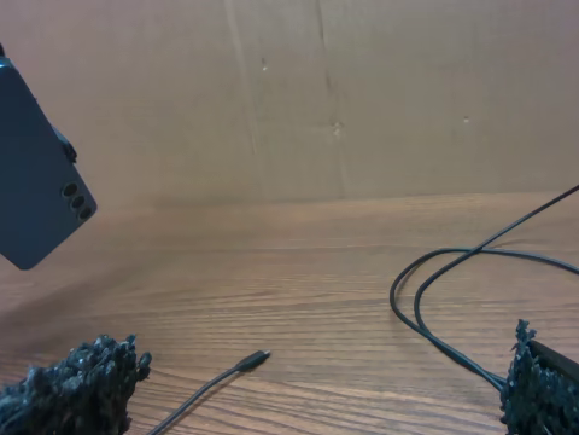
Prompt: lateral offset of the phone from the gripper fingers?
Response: Centering the tool tip on the phone calls for a sideways translation of 21.1 centimetres left.

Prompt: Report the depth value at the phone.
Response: Measured from the camera, the phone is 26.4 centimetres away.

